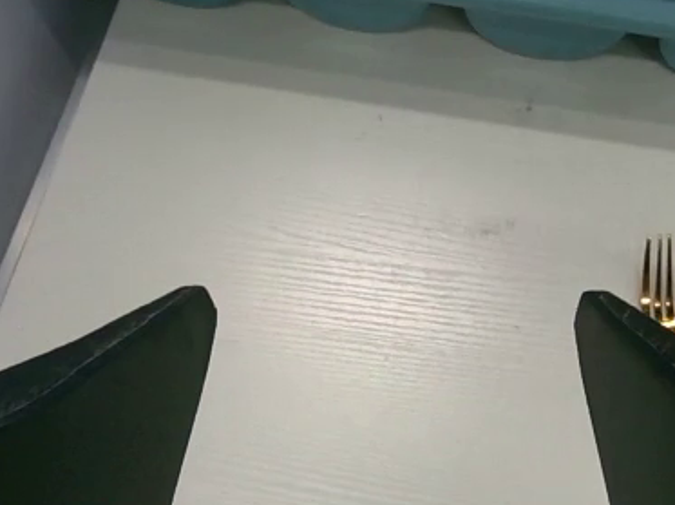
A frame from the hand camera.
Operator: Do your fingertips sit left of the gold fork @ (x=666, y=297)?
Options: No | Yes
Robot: Yes
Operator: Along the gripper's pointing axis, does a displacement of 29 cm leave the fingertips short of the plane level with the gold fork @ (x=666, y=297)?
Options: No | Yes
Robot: No
